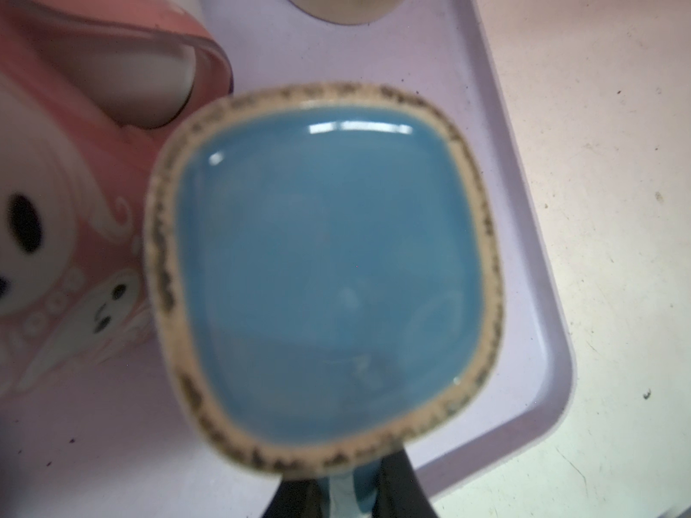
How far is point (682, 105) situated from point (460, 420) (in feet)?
0.83

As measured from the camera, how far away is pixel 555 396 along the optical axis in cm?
16.3

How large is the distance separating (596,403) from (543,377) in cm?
4.5

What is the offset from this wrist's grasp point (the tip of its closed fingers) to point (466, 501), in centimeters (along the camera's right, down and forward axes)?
(6.6, 7.4, 6.4)

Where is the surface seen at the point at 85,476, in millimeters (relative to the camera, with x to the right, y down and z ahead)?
(-108, 85, 122)

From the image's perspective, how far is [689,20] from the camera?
203 mm

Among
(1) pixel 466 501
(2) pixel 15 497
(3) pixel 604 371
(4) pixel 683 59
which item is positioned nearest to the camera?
(2) pixel 15 497

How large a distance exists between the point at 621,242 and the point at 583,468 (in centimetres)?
13.2

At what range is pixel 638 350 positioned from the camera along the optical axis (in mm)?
185

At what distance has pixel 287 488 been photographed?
0.201 feet

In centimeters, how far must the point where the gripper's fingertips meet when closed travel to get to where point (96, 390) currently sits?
10.9

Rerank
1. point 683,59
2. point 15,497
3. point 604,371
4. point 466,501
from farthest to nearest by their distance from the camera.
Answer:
point 683,59 > point 604,371 > point 466,501 > point 15,497

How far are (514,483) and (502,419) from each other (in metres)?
0.04

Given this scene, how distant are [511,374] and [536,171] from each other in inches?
4.44

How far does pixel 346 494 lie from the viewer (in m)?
0.06

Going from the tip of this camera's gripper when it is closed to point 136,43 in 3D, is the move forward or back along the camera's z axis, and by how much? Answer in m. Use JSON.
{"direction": "back", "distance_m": 0.023}

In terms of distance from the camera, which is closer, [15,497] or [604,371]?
[15,497]

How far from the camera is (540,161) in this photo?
174 millimetres

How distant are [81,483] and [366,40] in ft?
0.76

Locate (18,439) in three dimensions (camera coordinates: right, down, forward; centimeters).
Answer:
(-13.2, 6.8, 11.8)

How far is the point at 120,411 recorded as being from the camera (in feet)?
0.41

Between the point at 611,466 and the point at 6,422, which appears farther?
the point at 611,466

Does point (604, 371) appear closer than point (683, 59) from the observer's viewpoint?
Yes

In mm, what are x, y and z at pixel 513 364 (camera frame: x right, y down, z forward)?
(95, 55, 164)

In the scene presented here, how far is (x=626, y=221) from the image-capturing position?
0.609 feet

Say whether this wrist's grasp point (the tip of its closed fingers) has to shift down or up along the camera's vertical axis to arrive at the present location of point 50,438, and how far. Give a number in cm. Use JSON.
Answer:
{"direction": "down", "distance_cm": 1.9}

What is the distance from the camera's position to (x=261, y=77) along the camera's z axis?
0.462 ft
